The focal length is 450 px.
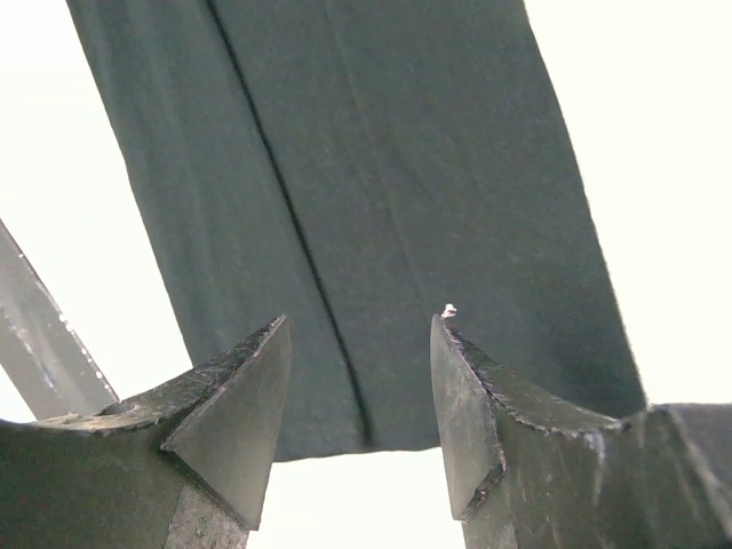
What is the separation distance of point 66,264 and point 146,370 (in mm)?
122

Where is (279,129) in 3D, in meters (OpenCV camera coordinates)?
(-0.060, -0.090, 0.283)

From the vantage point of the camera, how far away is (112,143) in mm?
346

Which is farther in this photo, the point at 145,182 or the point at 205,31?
the point at 145,182

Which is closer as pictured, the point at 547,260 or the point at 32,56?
the point at 547,260

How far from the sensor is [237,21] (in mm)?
280

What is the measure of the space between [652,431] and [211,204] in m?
0.319

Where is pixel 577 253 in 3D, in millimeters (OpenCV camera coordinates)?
(102, -10, 227)

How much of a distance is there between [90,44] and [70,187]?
0.116 metres

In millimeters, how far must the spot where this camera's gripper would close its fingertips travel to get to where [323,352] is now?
156

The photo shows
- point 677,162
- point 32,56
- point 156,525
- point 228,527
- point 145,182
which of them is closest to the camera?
point 156,525

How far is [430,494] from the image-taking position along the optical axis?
0.942 feet

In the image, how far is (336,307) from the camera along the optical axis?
0.288 metres

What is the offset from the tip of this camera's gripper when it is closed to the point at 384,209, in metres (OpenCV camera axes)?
(0.011, -0.055, 0.114)

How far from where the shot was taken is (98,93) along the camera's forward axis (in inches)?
13.49

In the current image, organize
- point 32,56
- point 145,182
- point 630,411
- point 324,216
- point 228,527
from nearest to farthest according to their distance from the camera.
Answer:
point 228,527, point 630,411, point 324,216, point 145,182, point 32,56

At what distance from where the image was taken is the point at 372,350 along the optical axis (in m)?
0.284

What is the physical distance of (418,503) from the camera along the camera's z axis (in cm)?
29.2

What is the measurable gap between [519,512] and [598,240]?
191 mm

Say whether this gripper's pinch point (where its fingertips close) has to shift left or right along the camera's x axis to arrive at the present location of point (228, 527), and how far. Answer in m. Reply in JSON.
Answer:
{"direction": "left", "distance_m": 0.024}

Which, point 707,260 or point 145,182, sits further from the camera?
point 145,182

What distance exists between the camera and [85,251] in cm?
38.1

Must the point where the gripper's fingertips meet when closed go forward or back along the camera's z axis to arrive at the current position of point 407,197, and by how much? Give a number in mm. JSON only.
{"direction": "forward", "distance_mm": 108}

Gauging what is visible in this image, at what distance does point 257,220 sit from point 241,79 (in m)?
0.091

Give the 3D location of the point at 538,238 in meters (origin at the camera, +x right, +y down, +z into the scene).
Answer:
(0.084, -0.017, 0.232)

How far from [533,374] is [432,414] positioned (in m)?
0.067

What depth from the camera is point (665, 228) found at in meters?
0.212
